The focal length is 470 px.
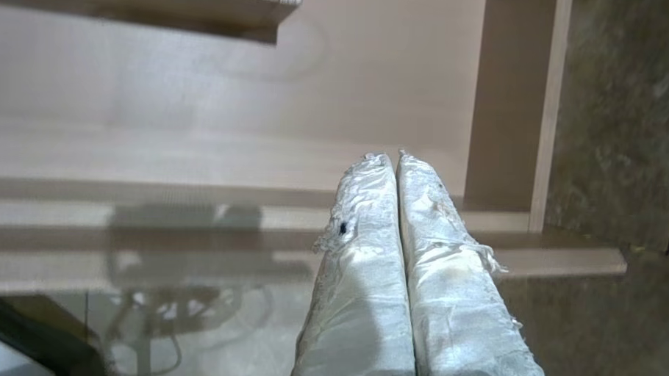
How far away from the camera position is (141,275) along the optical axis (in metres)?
0.287

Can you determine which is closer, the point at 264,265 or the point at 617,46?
the point at 264,265

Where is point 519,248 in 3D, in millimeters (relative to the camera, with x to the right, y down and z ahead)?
(151, 49, 379)

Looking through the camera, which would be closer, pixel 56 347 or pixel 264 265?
pixel 264 265

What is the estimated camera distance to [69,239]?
0.309 meters

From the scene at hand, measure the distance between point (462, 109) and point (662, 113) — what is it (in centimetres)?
19.8

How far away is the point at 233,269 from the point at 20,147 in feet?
0.784

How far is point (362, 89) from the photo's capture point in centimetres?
50.1

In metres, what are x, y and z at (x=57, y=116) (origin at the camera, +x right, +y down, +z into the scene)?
(-0.236, -0.061, 0.415)

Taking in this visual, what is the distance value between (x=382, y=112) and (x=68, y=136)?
0.980 ft

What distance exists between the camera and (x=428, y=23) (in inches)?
20.30

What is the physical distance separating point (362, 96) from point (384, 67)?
0.134 ft

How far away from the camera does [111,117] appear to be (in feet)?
1.404

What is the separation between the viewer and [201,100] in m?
0.451

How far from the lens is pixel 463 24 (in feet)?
1.734

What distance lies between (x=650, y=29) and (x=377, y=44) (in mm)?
276

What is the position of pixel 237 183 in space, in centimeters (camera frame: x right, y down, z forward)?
(-9.5, -0.5, 47.0)

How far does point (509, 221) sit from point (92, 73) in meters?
0.403

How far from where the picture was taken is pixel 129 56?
16.82 inches

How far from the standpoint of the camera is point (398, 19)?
0.504 metres

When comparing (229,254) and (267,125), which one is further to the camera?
(267,125)
